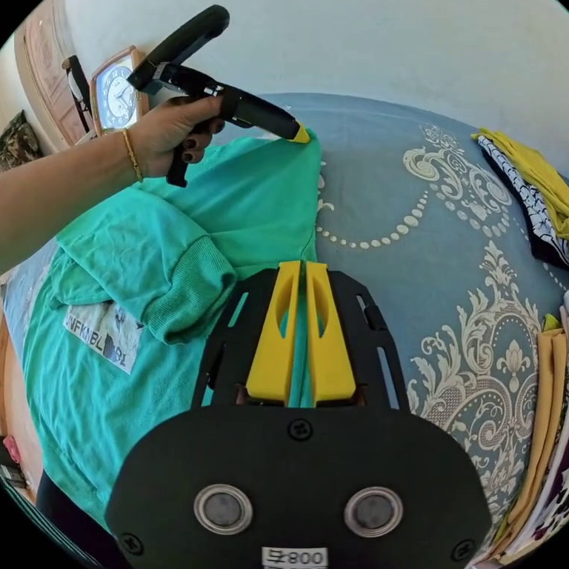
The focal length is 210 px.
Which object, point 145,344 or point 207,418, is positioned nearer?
point 207,418

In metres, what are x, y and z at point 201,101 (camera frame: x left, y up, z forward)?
(0.086, 0.177, 0.146)

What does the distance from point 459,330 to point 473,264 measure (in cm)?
8.9

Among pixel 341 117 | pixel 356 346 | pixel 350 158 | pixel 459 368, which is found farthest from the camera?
pixel 341 117

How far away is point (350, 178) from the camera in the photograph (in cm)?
26.3

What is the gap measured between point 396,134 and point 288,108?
25.6 cm

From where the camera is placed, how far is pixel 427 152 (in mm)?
273

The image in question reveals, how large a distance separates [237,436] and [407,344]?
175 millimetres

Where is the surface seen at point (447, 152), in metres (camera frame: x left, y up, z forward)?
(-0.312, 0.251, 0.269)

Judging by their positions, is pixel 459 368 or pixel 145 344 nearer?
pixel 459 368

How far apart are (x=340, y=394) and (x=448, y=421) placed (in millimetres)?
173

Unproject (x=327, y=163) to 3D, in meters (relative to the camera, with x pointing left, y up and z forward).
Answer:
(-0.065, 0.187, 0.282)

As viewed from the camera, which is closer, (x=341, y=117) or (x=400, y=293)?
(x=400, y=293)

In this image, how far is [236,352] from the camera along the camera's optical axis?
0.239ft

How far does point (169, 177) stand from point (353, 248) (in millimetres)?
230

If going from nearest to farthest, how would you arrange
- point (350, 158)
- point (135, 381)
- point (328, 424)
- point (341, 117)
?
point (328, 424), point (135, 381), point (350, 158), point (341, 117)

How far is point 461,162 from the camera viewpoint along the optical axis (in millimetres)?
256

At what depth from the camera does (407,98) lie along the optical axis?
1.137 feet

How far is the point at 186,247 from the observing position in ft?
0.664

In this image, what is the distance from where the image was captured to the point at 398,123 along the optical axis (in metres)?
0.318

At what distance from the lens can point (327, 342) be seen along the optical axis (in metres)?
0.075

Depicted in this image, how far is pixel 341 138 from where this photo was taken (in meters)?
0.306

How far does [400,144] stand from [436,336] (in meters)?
0.339
